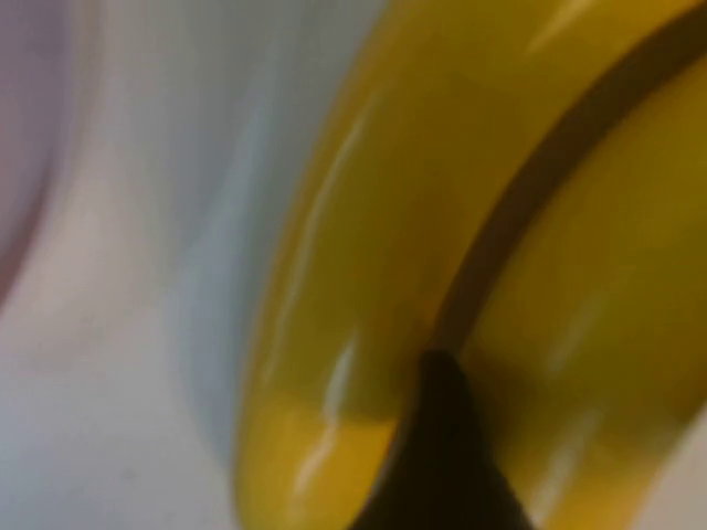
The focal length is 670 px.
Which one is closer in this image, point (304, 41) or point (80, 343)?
point (304, 41)

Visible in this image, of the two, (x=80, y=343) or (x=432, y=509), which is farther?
(x=80, y=343)

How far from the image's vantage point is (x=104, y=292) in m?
0.178

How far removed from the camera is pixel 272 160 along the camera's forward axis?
0.513ft

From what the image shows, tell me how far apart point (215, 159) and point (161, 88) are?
0.020 meters

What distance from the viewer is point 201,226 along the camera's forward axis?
6.60 inches

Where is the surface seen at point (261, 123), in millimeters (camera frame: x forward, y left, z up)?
(154, 21, 36)

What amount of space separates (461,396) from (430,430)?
11 mm

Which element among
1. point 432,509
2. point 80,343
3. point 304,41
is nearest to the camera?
point 432,509

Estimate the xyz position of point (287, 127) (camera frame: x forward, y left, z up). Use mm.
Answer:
(153, 15, 35)

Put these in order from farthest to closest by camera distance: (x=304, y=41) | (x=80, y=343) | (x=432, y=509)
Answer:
(x=80, y=343) → (x=304, y=41) → (x=432, y=509)

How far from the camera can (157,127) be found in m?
0.161

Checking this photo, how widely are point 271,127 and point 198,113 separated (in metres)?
0.019

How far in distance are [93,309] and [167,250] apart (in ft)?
0.094

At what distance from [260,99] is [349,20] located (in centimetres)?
2.6

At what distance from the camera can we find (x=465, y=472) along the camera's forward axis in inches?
3.13

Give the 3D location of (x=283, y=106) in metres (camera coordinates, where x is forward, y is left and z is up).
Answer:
(0.152, 0.015, 0.039)

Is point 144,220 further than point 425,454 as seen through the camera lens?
Yes

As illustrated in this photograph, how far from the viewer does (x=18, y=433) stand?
0.652 feet

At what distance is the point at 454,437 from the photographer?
0.088 meters

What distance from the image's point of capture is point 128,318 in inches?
7.10

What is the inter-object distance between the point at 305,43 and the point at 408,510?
110 millimetres

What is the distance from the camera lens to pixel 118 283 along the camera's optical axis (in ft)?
0.579
